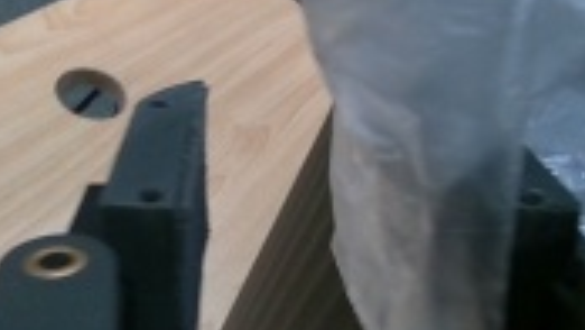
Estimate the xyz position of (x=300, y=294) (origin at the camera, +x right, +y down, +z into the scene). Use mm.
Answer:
(2, 39, 229)

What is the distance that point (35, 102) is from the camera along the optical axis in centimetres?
46.6

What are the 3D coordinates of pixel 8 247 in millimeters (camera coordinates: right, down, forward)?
(-155, 45, 391)

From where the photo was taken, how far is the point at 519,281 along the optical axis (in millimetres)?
78

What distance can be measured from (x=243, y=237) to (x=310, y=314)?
24.2cm

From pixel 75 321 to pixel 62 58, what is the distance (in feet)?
1.54

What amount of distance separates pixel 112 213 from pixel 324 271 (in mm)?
144

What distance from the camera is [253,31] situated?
0.61 meters

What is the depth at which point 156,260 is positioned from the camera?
3.05 inches

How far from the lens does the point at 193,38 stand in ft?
1.88

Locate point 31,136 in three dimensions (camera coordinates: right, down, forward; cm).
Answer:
(-16.4, -1.8, 44.7)

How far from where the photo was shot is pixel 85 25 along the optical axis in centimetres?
53.5

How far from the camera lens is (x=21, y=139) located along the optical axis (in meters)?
0.44

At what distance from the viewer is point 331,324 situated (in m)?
0.21

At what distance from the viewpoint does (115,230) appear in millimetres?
77
